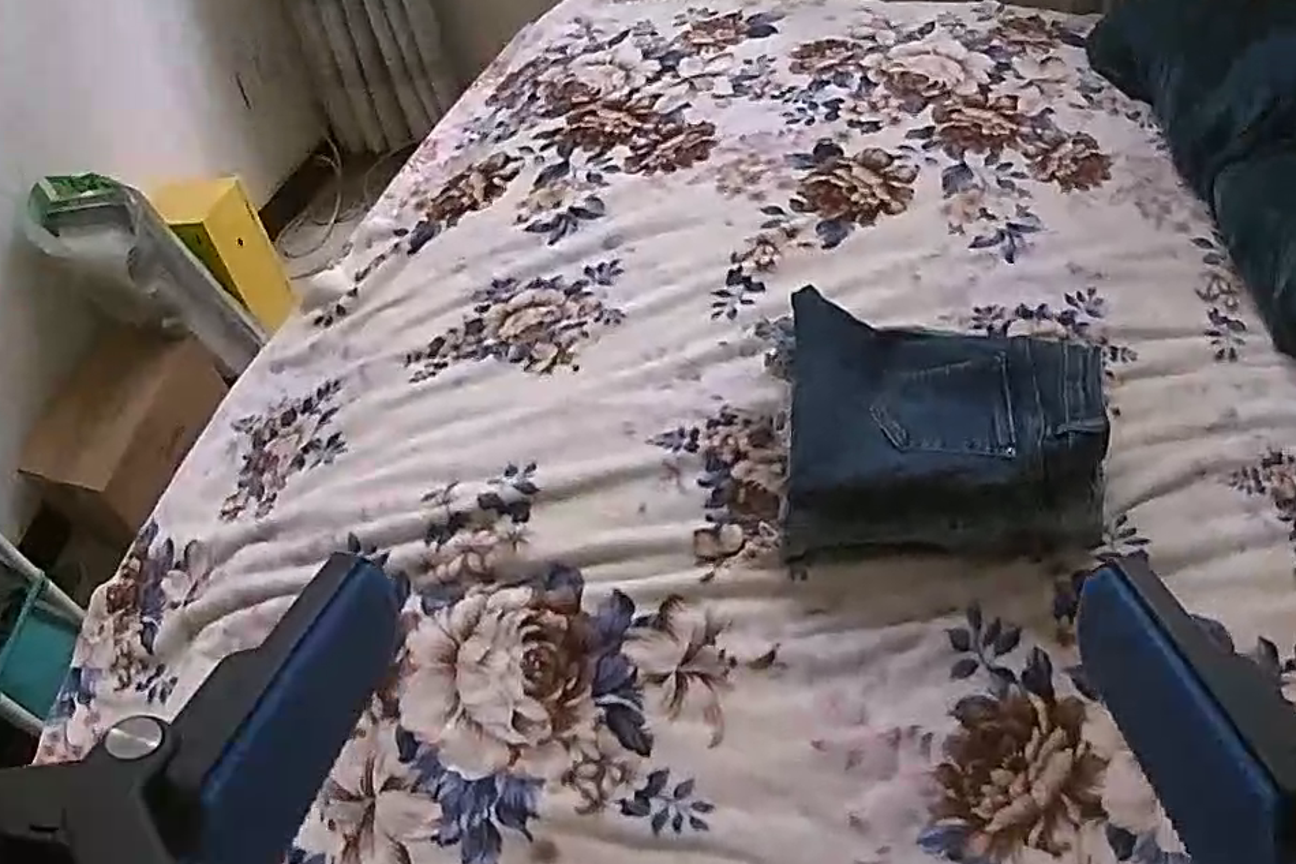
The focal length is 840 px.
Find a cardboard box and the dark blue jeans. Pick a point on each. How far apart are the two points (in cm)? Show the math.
Cardboard box: pixel (112, 414), depth ≈ 109.8 cm
Dark blue jeans: pixel (944, 448), depth ≈ 59.4 cm
Difference across the image ≈ 117.6 cm
Depth difference = 109.8 - 59.4 = 50.4 cm
Total distance = √(difference across the image² + depth difference²) = √(117.6² + 50.4²) = 127.9 cm
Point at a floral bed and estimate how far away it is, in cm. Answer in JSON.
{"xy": [590, 700], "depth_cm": 54.6}
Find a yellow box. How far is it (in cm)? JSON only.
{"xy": [221, 243], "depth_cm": 130.7}
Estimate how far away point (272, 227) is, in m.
1.725
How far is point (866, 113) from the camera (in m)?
1.080
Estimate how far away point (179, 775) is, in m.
0.069
